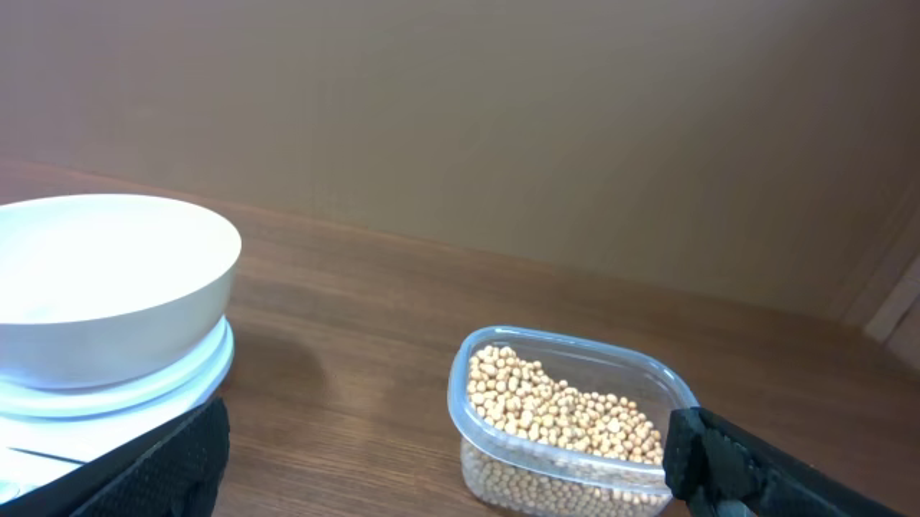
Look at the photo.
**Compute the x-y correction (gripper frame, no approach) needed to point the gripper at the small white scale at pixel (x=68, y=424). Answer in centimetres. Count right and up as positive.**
-22.0, -12.3

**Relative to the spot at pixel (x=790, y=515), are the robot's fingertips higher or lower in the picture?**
higher

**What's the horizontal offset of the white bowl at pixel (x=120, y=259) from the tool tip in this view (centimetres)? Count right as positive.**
-26.1

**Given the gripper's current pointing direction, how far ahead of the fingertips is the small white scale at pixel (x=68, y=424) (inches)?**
4.9

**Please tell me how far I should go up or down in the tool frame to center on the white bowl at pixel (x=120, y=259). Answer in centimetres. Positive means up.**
-7.8

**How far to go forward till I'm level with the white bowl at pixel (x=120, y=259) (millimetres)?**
251

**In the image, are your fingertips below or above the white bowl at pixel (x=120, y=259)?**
below

